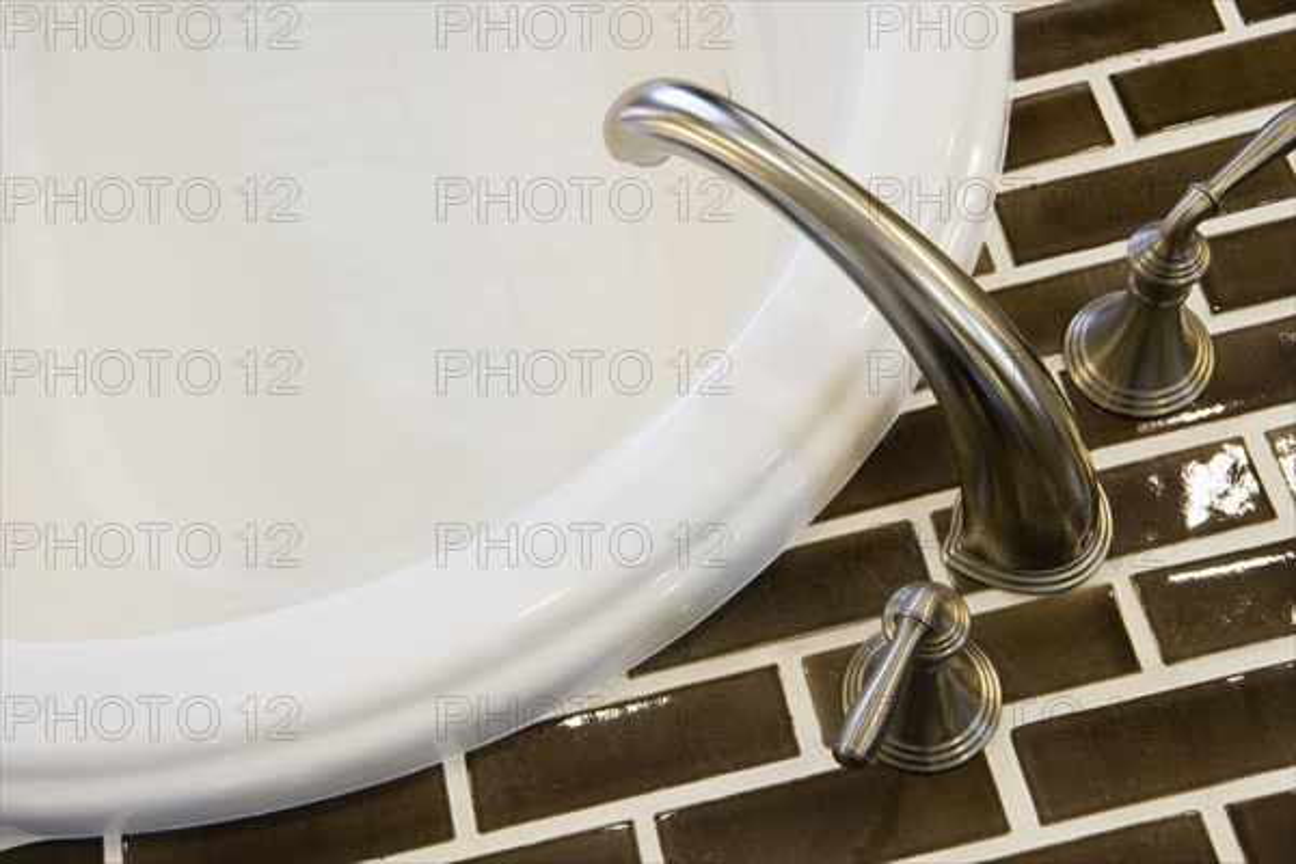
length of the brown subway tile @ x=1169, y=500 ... 0.118 metres.
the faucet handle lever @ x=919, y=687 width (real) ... 0.053 metres.
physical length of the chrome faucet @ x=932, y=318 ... 0.207 metres.
